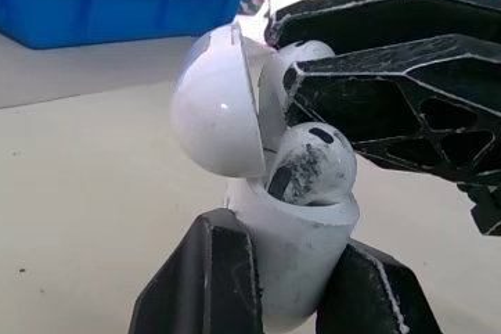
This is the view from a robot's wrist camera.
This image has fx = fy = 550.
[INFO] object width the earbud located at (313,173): 13 millimetres
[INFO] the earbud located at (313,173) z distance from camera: 79 millimetres
